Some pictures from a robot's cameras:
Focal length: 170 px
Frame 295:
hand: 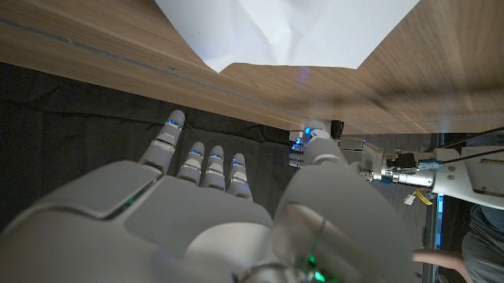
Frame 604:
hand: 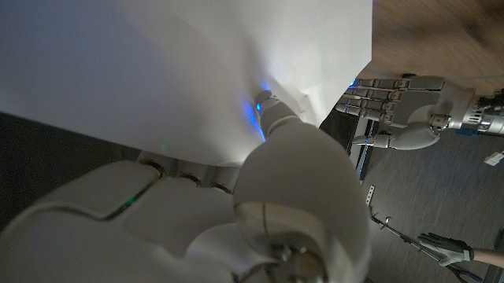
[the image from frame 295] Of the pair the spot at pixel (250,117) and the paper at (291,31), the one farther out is the spot at pixel (250,117).
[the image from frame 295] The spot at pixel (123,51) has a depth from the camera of 28.5 cm.
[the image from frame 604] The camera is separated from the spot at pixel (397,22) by 31.3 cm.
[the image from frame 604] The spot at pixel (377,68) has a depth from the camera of 51.2 cm.
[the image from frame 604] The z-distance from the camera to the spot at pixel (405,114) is 34.8 cm.
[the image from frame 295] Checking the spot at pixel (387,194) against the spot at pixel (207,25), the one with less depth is the spot at pixel (207,25).
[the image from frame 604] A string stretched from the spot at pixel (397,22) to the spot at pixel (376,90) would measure 12.0 cm.
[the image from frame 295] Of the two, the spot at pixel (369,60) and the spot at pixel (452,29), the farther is the spot at pixel (369,60).
